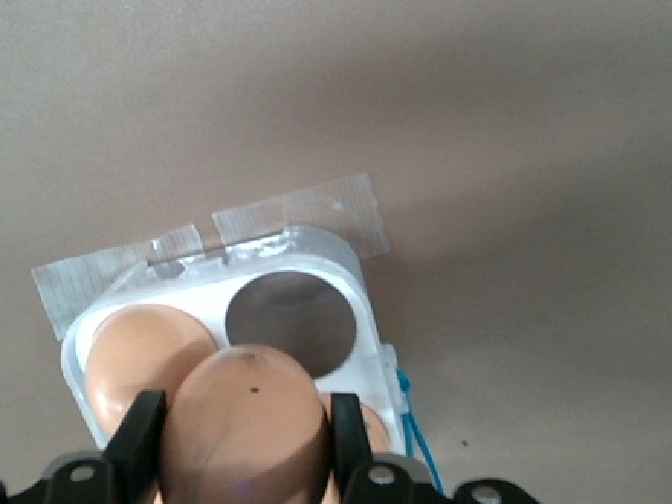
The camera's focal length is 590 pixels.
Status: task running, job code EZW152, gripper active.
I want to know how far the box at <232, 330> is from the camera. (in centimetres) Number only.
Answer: 20.0
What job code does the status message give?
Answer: EZW152
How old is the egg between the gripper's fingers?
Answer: I can't tell its age from a photo.
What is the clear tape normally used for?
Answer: Sticking things in place.
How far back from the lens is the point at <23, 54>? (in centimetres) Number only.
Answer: 19.0
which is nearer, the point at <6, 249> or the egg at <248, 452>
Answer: egg at <248, 452>
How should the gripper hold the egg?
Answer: Gently, so the shell doesn't crack.
